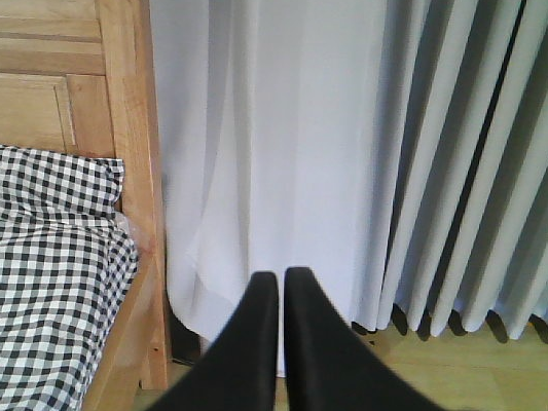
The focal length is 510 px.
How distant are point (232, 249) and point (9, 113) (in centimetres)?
47.2

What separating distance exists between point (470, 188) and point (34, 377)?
934mm

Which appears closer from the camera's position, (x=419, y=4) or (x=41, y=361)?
(x=41, y=361)

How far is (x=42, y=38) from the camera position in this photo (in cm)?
78.5

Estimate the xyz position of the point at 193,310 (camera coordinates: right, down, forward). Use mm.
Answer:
(-165, 217, 1069)

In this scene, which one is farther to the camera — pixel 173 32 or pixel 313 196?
pixel 313 196

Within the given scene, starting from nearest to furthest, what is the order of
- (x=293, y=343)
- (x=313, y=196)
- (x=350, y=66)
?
(x=293, y=343) < (x=350, y=66) < (x=313, y=196)

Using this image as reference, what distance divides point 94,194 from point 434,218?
2.490 ft

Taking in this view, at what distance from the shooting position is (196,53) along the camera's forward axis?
92.8 cm

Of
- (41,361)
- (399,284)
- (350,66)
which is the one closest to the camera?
(41,361)

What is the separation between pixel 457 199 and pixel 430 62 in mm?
328

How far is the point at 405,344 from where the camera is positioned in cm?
138.1

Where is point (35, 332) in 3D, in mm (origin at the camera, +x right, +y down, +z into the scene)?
(-295, 157, 648)

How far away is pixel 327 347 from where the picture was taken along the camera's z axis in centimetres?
8.5

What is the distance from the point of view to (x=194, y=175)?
101.1 cm

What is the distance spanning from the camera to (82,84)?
2.698 ft

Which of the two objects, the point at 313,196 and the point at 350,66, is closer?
the point at 350,66

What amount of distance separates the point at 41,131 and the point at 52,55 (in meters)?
0.140

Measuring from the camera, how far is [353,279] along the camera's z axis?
109.3 cm

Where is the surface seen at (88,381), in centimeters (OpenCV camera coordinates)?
(-24.0, 22.9, 68.4)

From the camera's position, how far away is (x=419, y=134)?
3.463 ft

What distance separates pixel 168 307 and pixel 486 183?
0.744m

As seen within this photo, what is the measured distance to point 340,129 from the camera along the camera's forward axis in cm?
95.4
